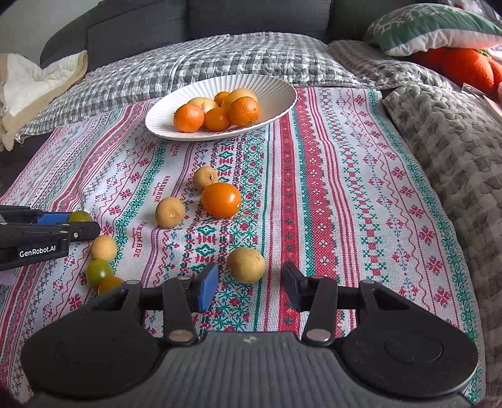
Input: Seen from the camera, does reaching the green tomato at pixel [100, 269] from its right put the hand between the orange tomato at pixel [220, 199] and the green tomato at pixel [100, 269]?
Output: yes
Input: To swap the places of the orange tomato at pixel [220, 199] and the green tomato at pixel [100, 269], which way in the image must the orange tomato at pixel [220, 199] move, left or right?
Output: left
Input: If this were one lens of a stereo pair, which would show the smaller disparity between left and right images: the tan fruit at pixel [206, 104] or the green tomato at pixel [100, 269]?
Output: the tan fruit
